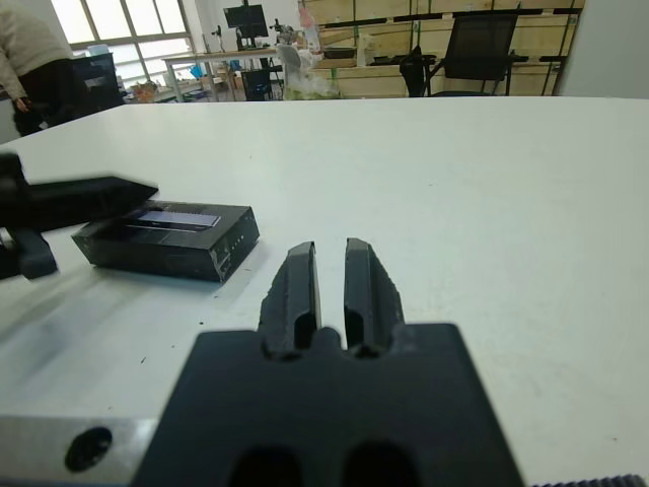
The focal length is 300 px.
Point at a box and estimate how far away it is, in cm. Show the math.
Pixel: (195, 240)
Endpoints: (75, 234), (253, 245)
Size in the image = √((253 − 75)² + (245 − 234)²) = 178 px
Real size ≈ 12.0 cm
Depth = focal length × real size ÷ size in the image = 300 × 12.0 ÷ 178 = 20.2 cm
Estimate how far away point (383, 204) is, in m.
0.265
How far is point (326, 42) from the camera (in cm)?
244.8
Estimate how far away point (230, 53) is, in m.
2.913
